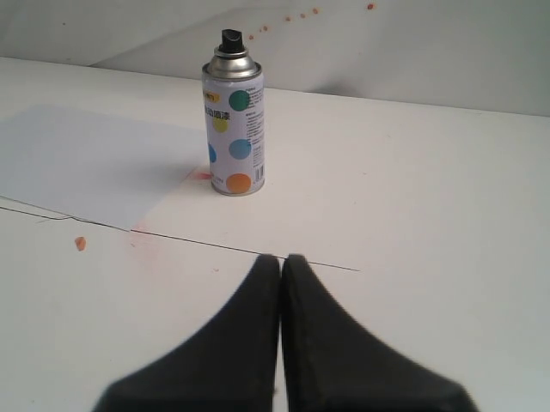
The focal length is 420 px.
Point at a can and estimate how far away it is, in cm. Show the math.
Position in the image: (233, 129)
Endpoints: (232, 29), (232, 195)
Apparent size = 195 - 29 = 166 px
Actual size ≈ 16.8 cm
Depth = focal length · actual size / apparent size = 420 · 16.8 / 166 = 42.5 cm
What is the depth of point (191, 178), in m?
0.491
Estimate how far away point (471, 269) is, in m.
0.377
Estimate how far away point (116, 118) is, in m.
0.624
